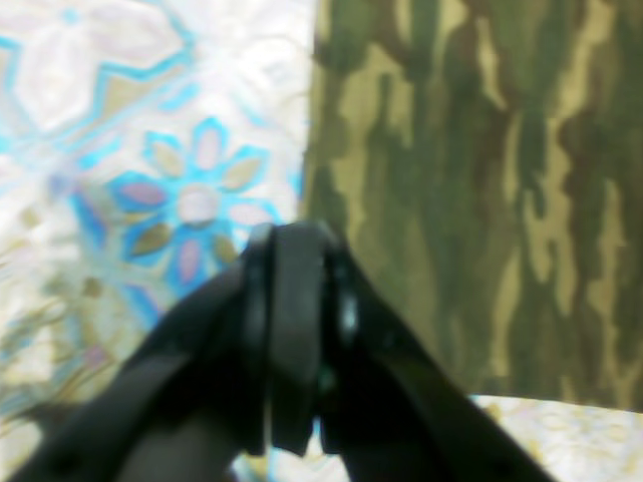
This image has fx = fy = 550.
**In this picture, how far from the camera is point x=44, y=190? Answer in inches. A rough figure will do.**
9

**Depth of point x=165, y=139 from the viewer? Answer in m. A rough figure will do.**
0.24

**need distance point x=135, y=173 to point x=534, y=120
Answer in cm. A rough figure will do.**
19

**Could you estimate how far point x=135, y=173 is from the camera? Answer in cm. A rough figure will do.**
24

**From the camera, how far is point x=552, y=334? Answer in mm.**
263

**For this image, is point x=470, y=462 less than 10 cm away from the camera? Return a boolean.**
True

